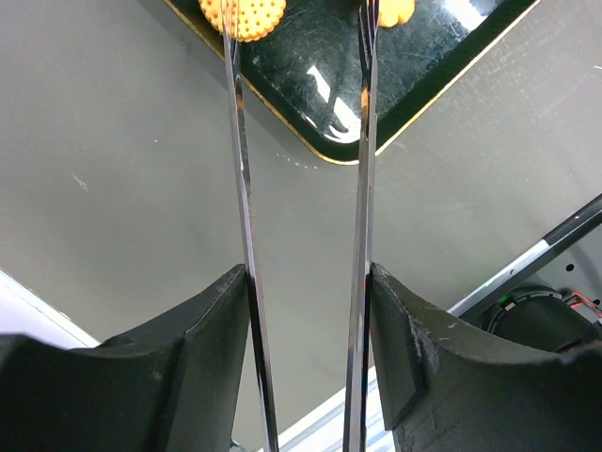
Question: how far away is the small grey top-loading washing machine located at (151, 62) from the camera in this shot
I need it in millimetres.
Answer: no small grey top-loading washing machine in view

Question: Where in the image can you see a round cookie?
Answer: (254, 13)

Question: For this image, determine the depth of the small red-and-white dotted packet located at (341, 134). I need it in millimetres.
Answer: no small red-and-white dotted packet in view

